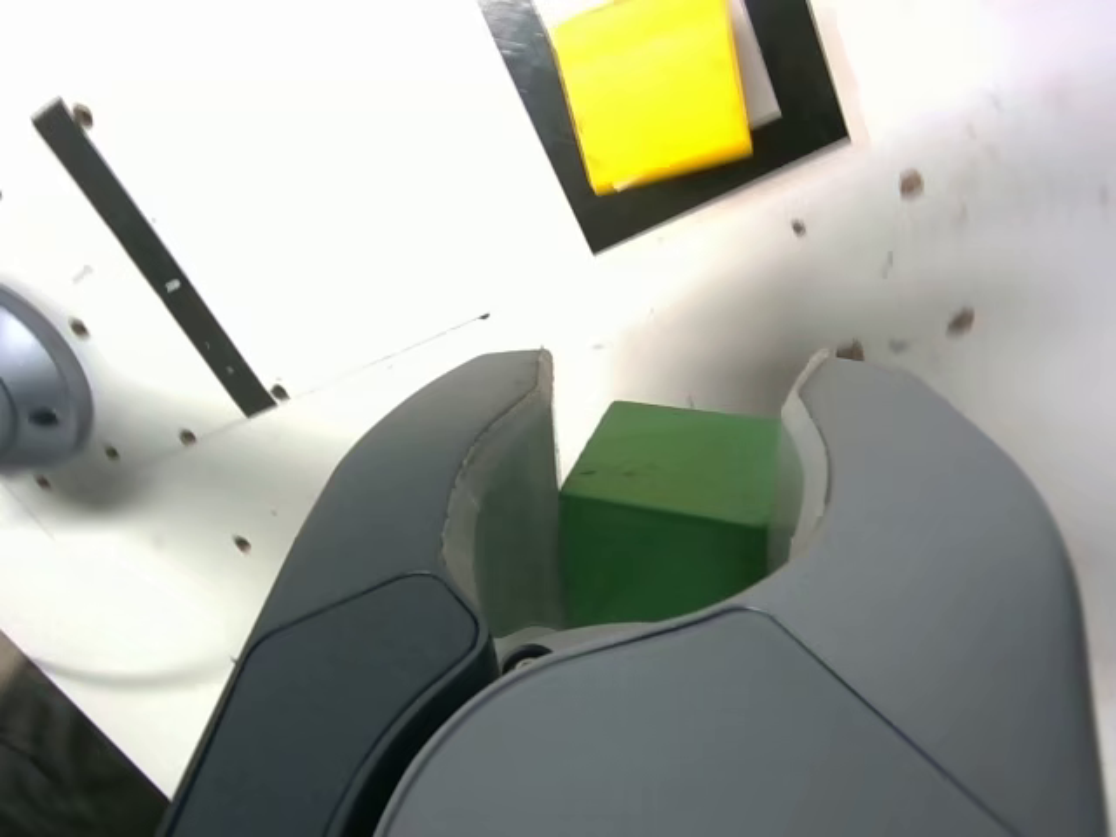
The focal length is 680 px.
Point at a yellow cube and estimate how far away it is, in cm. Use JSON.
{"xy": [649, 68], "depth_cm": 20.1}
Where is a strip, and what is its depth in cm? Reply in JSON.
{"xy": [56, 126], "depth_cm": 27.9}
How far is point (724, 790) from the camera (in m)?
0.050
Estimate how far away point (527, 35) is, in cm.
23.3
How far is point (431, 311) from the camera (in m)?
0.287
